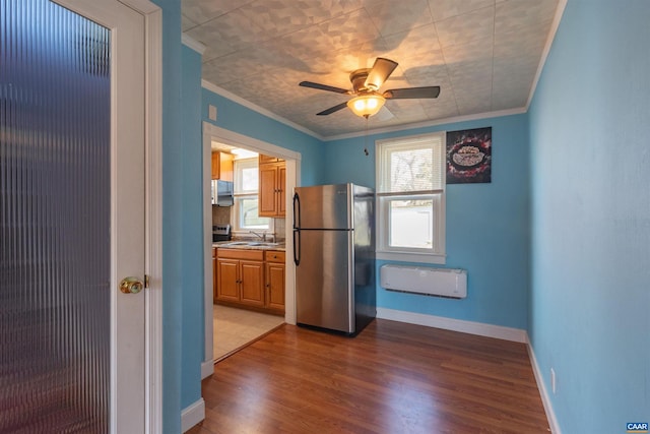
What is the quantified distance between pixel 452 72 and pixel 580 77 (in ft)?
3.80

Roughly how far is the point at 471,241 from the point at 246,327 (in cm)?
278

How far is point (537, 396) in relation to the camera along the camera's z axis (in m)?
2.11

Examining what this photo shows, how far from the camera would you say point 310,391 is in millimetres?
2170

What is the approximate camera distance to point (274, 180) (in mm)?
4188

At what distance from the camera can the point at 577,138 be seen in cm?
132

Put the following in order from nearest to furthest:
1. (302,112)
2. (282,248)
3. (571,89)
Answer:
(571,89), (302,112), (282,248)

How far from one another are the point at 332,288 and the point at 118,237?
7.82 ft

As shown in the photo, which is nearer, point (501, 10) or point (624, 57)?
point (624, 57)

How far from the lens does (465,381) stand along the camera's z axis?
2.30m

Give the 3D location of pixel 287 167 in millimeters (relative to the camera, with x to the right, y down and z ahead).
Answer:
(-461, -618, 3619)

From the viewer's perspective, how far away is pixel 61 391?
1.02m

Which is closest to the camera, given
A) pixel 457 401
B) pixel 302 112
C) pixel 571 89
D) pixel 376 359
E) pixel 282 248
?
pixel 571 89

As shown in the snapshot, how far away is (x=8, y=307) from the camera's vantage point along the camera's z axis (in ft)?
2.96

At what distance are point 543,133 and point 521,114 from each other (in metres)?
1.16

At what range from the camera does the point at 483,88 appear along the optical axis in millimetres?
2576

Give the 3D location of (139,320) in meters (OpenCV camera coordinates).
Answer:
(-0.78, 0.43, 1.22)

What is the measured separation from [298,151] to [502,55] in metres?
2.27

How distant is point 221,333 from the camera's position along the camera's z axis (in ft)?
10.7

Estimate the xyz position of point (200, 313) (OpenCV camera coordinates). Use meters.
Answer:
(-0.91, 0.70, 2.13)

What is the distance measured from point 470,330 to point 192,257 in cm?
300

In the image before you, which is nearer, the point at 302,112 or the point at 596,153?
the point at 596,153

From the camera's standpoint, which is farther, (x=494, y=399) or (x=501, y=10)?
(x=494, y=399)
